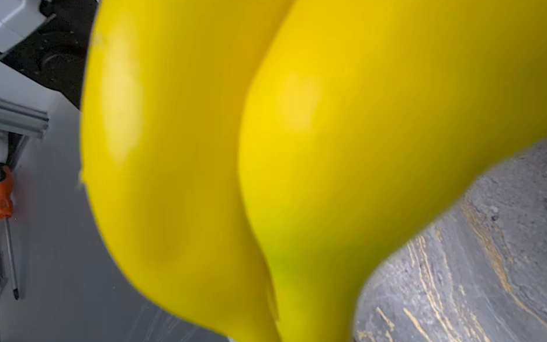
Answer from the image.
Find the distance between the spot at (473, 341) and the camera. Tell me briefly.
The z-distance from the camera to the spot at (473, 341) is 194 mm.

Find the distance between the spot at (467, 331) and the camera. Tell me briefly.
The z-distance from the camera to the spot at (467, 331) is 197 mm.

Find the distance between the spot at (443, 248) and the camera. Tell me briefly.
The z-distance from the camera to the spot at (443, 248) is 212 mm.

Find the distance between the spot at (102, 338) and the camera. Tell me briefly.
The z-distance from the camera to the spot at (102, 338) is 436 mm.

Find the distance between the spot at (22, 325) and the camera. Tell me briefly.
The z-distance from the camera to the spot at (22, 325) is 585 mm.

